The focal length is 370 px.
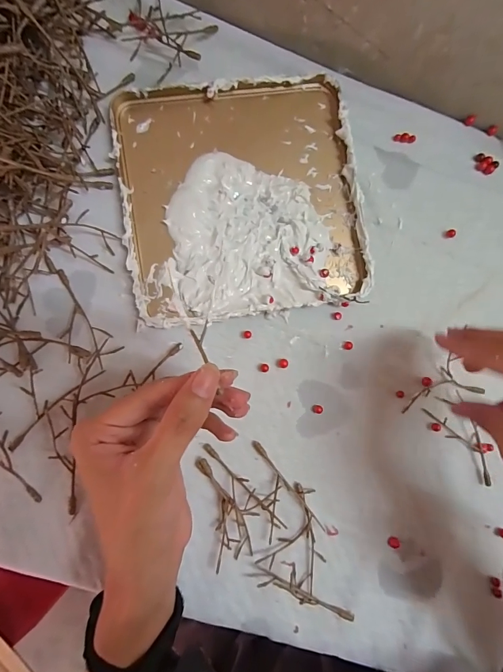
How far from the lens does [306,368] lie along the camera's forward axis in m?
0.302

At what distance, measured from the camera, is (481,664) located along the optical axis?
0.297m

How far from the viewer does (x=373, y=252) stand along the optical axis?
0.315 metres

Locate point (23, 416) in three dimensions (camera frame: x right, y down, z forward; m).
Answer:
(-0.171, 0.060, 0.274)

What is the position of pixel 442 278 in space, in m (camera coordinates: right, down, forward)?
(0.169, -0.051, 0.323)

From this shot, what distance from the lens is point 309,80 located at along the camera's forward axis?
0.305 metres

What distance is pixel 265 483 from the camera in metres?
0.289

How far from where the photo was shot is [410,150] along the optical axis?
33.9 centimetres

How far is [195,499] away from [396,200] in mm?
298

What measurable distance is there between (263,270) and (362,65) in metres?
0.212

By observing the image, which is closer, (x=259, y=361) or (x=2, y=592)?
(x=259, y=361)

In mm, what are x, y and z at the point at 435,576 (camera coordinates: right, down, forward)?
(150, 196, 300)

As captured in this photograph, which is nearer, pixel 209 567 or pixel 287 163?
pixel 209 567

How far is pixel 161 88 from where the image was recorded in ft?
0.961

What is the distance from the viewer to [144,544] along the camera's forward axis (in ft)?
0.623

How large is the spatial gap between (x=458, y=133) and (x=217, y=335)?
0.300m

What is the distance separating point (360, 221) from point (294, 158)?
0.252ft

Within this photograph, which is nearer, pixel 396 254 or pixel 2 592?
pixel 396 254

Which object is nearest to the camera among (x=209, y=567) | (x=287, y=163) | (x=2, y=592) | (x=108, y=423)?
(x=108, y=423)

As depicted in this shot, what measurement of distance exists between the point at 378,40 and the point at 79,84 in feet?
0.800

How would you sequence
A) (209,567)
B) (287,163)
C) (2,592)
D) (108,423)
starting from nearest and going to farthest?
(108,423)
(209,567)
(287,163)
(2,592)

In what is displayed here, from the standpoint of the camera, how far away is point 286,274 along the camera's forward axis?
0.300 meters

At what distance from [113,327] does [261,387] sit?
12.5 centimetres
